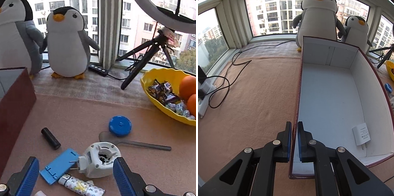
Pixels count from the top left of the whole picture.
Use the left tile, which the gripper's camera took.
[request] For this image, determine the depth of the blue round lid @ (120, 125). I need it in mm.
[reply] 304 mm
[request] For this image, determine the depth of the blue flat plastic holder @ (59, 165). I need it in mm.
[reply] 236 mm
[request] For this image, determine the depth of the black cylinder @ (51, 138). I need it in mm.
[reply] 268 mm
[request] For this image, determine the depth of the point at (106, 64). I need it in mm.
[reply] 468 mm
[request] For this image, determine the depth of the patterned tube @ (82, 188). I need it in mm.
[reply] 196 mm
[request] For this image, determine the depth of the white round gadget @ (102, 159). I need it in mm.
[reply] 223 mm
